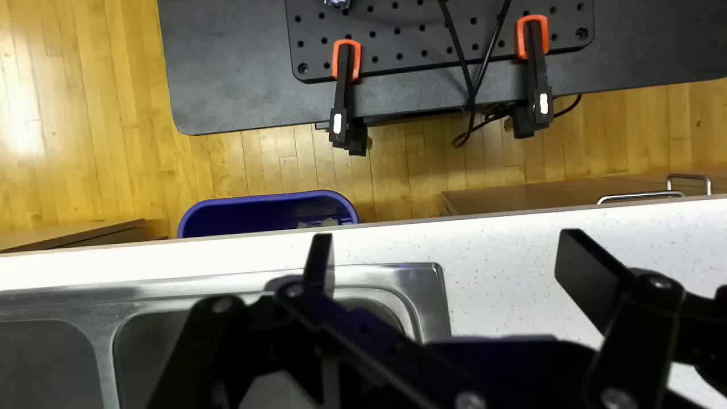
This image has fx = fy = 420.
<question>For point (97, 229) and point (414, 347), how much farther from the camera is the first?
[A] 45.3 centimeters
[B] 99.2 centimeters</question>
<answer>B</answer>
